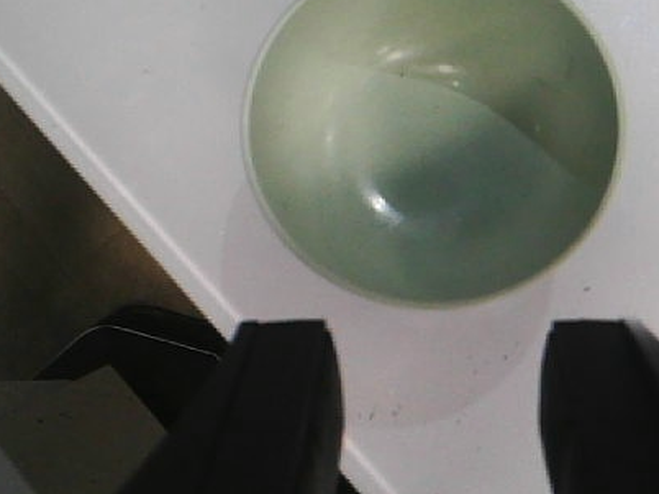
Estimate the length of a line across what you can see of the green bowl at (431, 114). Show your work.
Physical size ≈ 12.6 cm
Edge pixels: (245, 127), (617, 127)
Apparent size = 617 − 245 = 372 px
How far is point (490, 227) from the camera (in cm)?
30.7
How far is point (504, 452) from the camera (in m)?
0.308
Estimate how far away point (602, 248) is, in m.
0.326
